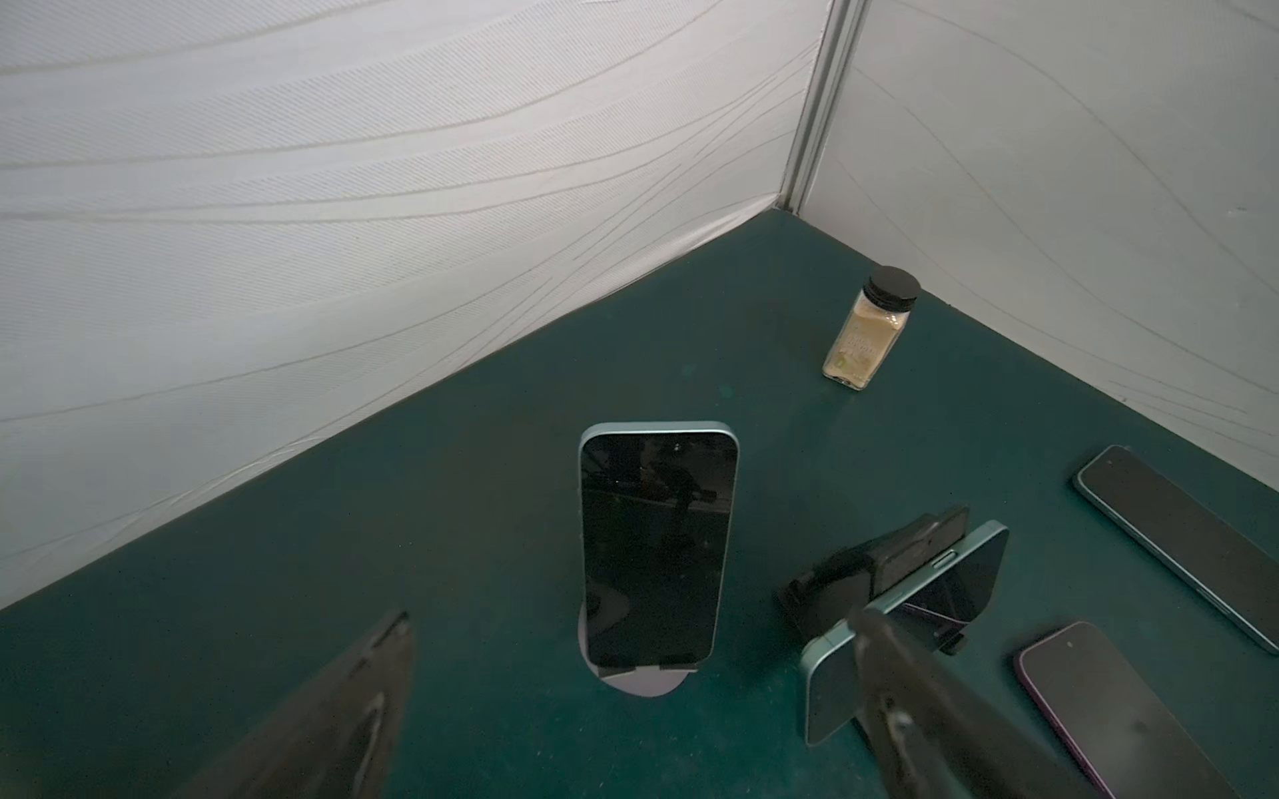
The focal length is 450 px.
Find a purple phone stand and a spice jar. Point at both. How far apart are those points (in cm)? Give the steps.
Purple phone stand: at (640, 684), depth ≈ 28.8 cm
Spice jar: at (871, 328), depth ≈ 39.0 cm
Offset across the image ≈ 30.5 cm
Depth offset = 39.0 - 28.8 = 10.2 cm
Straight-line distance = √(offset across the image² + depth offset²) = √(30.5² + 10.2²) = 32.2 cm
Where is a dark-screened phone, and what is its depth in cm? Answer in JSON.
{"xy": [658, 546], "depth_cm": 21.6}
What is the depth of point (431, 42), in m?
0.284
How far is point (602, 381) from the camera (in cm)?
44.4
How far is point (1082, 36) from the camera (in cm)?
39.0
